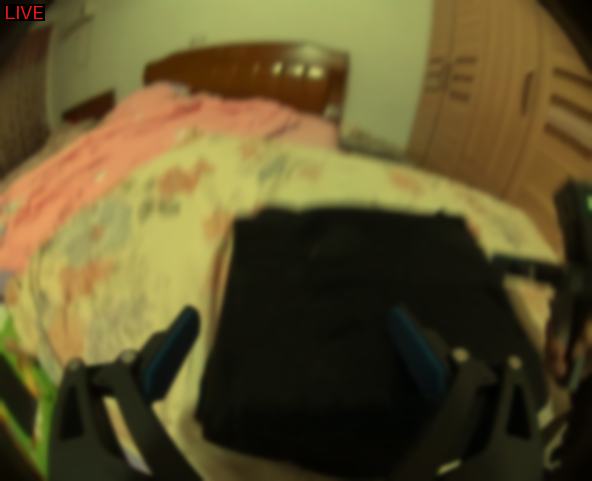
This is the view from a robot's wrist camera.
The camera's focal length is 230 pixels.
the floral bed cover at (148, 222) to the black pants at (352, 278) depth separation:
5 inches
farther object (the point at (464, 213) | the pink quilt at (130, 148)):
The pink quilt at (130, 148)
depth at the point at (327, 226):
7 inches
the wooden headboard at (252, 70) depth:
53 inches
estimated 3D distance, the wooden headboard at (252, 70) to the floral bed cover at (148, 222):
66 inches
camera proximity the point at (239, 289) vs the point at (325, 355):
The point at (325, 355)
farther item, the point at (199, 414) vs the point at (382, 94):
The point at (382, 94)
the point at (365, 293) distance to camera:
6 inches
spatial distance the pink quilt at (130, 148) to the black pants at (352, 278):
33 inches
